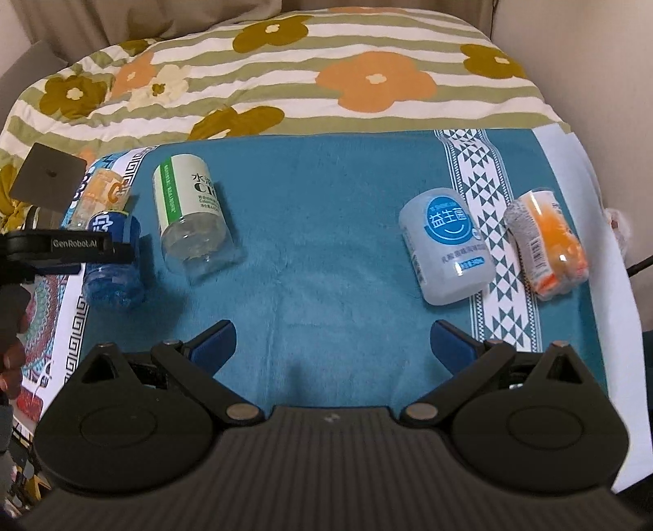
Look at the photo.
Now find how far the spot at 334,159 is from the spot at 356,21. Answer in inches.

32.1

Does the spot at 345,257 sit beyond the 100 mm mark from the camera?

Yes.

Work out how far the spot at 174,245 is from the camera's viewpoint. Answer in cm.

23.5

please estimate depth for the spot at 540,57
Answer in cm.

67.9

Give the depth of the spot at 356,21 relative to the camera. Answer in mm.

786

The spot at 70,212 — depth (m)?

0.324

